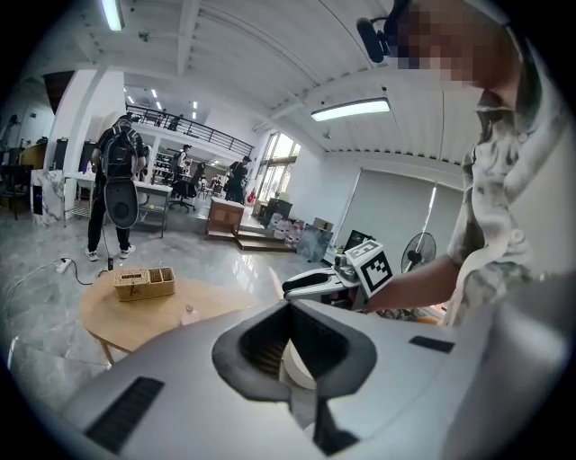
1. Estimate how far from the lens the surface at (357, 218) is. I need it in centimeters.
303.8 centimeters
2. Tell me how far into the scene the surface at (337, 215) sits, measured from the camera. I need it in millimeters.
3358 millimeters
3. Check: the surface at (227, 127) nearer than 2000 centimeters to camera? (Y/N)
Y
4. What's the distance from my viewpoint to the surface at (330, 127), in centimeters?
237.5 centimeters
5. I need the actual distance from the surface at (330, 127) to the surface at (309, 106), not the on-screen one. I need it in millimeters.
674 millimeters
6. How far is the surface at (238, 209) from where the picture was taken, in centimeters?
255.5 centimeters
